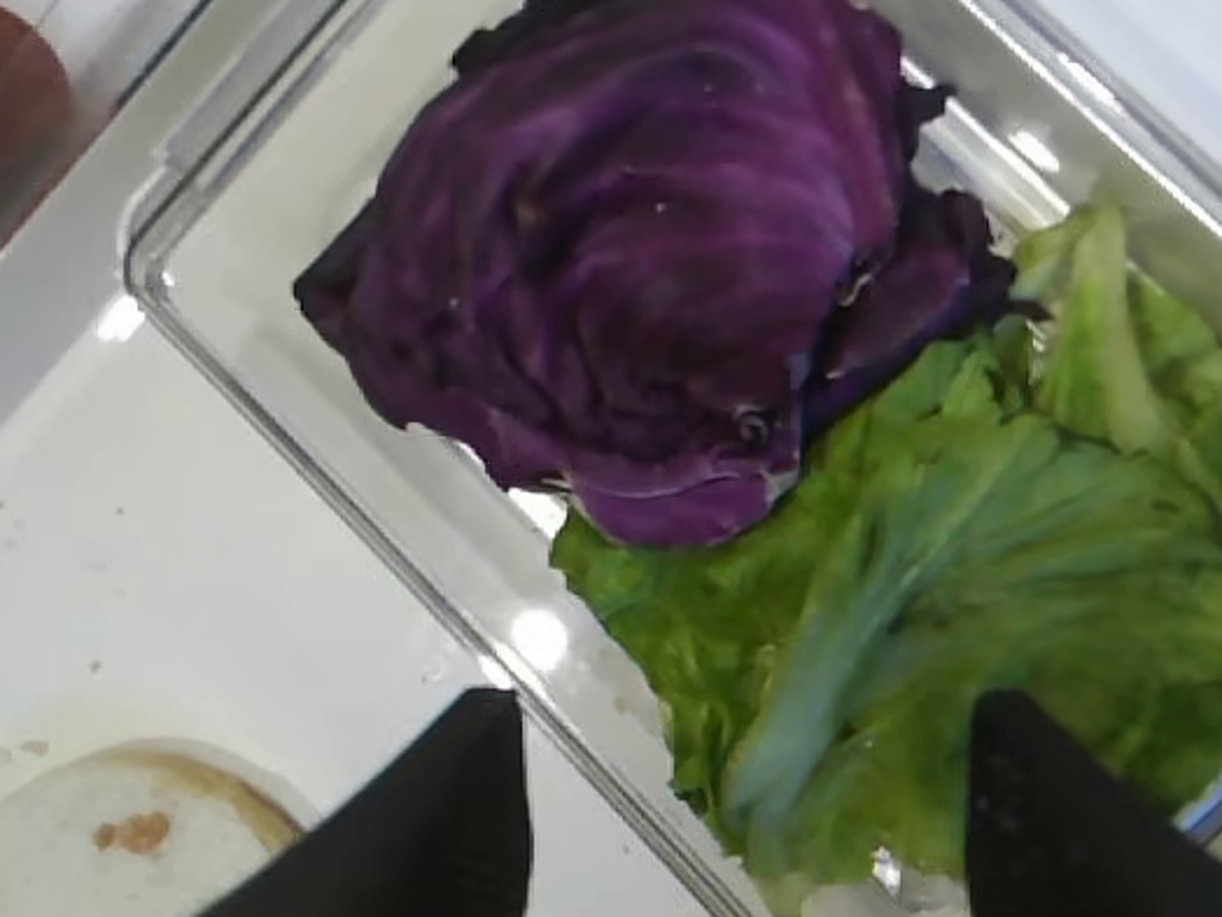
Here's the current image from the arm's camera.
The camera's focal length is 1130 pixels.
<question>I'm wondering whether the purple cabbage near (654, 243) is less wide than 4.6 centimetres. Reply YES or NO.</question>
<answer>NO</answer>
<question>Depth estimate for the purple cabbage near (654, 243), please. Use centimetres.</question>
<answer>About 19.4 centimetres from the camera.</answer>
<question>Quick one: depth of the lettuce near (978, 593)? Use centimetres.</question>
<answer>It's 19.4 centimetres away.</answer>
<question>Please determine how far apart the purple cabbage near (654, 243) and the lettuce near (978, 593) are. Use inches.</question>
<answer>About 3.2 inches, straight-line.</answer>
